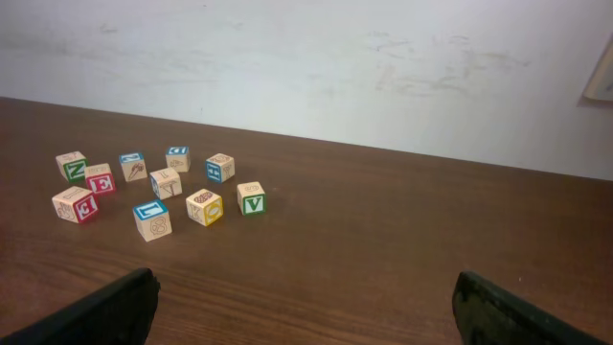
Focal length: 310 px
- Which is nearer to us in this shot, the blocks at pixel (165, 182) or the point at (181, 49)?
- The blocks at pixel (165, 182)
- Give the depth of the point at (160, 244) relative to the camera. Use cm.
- ~34.4 centimeters
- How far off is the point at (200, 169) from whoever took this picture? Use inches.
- ~19.7 inches
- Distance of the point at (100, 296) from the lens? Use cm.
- ~7.2 centimeters
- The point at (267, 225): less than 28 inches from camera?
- Yes
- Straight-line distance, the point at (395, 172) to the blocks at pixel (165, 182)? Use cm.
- ~36.1 centimeters
